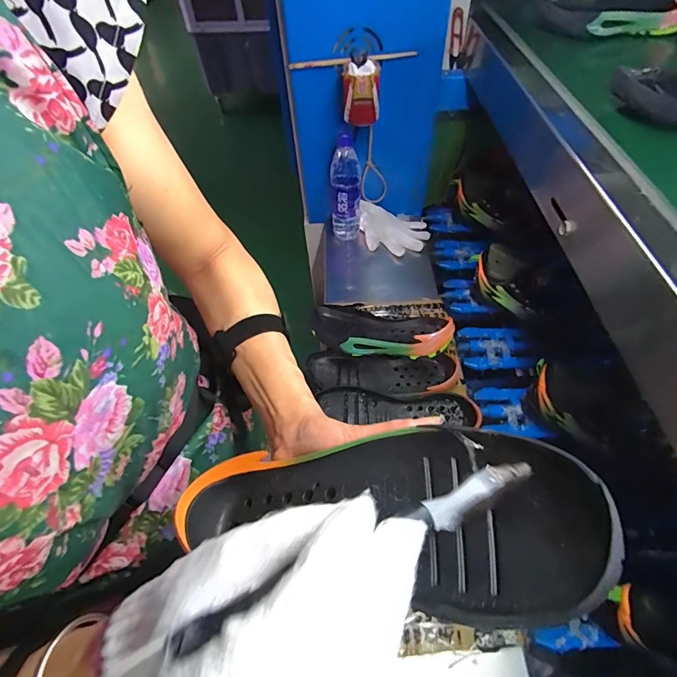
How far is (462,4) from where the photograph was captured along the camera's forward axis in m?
0.681

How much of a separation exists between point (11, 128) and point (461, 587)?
0.291m

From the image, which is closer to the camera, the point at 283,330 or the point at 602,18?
the point at 283,330

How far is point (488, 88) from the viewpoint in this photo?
24.56 inches

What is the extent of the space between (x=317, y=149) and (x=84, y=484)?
31.79 inches

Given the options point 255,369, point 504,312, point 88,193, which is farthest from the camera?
point 504,312

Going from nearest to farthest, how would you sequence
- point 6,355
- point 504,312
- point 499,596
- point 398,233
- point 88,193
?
point 6,355 < point 499,596 < point 88,193 < point 504,312 < point 398,233

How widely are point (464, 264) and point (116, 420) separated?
835mm

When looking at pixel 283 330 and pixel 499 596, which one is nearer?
pixel 499 596

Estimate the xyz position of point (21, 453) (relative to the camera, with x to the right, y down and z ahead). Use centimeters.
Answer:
(-13.3, 4.8, 16.7)

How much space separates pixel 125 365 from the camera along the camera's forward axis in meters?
0.213

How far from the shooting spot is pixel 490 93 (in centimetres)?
60.9

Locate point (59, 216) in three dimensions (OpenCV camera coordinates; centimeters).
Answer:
(-12.9, -5.7, 18.4)

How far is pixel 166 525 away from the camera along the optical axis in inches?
12.33

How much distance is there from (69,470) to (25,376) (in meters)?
0.053

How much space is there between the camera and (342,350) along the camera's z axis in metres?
0.671

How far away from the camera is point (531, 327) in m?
0.759

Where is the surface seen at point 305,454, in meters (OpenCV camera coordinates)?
(-0.023, 0.084, 0.283)

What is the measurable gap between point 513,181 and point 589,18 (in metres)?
0.286

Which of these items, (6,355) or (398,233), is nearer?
(6,355)

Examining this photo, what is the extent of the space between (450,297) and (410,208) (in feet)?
0.843

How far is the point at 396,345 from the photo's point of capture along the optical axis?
635 mm

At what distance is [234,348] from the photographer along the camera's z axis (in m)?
0.359
